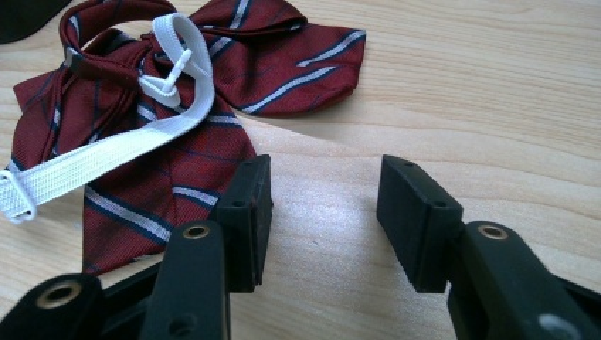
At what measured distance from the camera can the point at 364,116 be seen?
0.135 metres

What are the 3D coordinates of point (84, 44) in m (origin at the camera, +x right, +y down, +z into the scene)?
(-0.089, -0.052, 0.126)

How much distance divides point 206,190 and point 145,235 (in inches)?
0.96

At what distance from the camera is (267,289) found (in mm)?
100

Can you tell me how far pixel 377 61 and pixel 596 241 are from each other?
0.113 metres

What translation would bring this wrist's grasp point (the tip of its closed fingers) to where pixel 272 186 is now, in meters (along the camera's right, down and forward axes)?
(-0.019, 0.000, 0.006)

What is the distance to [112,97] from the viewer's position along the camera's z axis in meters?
0.123

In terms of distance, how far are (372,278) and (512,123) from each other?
9.5 centimetres

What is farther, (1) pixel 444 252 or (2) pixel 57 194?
(2) pixel 57 194

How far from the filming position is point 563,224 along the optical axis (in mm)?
113

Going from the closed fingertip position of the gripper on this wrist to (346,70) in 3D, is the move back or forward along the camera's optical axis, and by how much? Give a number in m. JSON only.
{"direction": "forward", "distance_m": 0.026}

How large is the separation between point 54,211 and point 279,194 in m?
0.083

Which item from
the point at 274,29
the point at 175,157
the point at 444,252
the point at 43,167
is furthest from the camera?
the point at 274,29

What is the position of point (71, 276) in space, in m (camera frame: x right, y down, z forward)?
(-0.042, 0.020, 0.056)

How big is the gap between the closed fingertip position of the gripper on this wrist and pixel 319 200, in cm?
0.6

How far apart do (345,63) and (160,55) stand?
83 millimetres

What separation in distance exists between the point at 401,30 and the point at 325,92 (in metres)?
0.069

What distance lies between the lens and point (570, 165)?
0.412ft

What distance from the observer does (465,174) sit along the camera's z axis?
12.2 centimetres

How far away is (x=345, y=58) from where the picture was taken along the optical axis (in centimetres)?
14.8

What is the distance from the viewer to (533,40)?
0.533 feet

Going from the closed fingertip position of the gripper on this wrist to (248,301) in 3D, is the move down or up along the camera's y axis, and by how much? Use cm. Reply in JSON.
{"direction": "down", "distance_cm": 3.5}

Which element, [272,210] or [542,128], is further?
[542,128]

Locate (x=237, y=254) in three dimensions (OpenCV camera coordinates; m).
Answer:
(-0.014, 0.020, 0.071)

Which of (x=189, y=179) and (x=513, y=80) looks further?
(x=513, y=80)

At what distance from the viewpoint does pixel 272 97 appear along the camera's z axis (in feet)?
0.442

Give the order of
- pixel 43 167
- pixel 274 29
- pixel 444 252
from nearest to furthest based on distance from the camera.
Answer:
pixel 444 252 < pixel 43 167 < pixel 274 29
